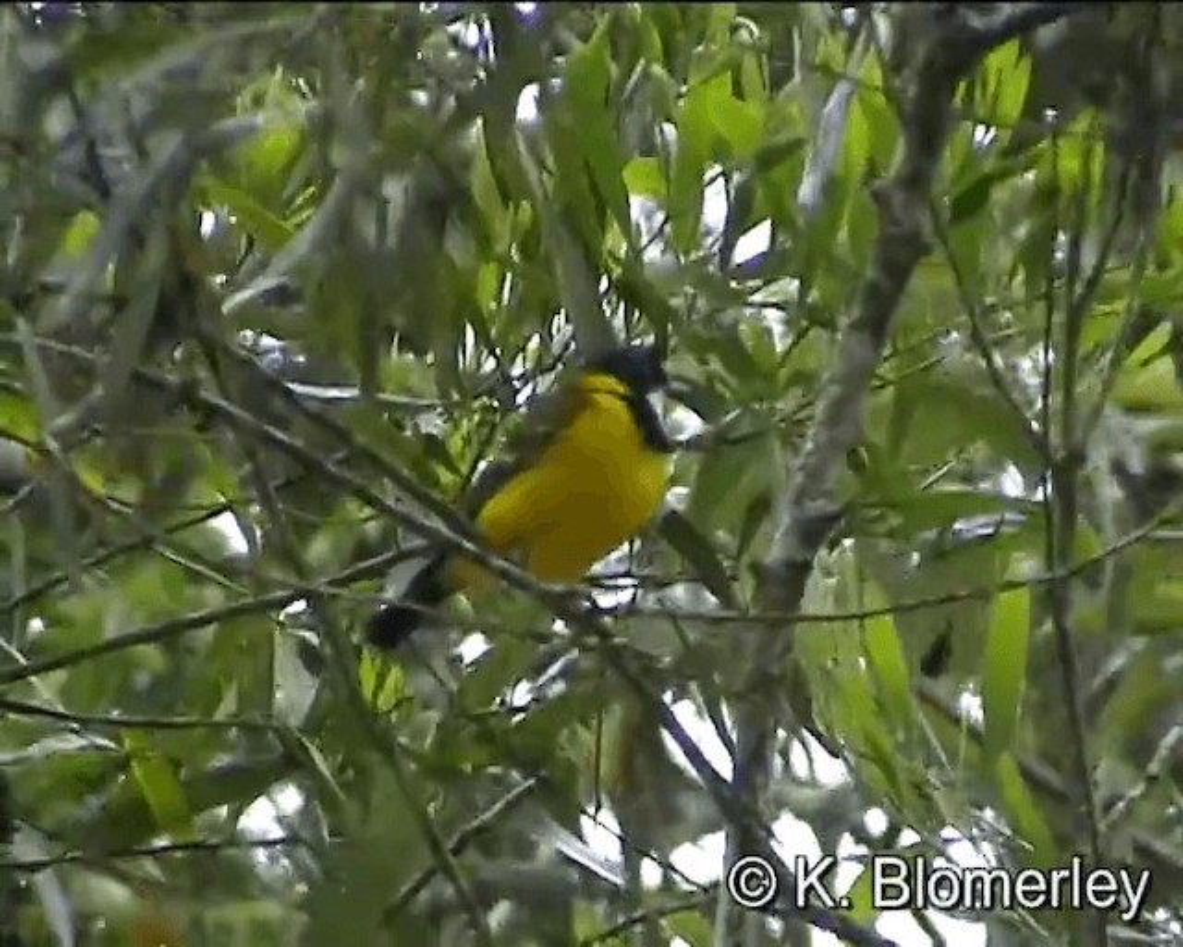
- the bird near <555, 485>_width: 0.2 feet.
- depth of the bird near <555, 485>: 5.0 feet.
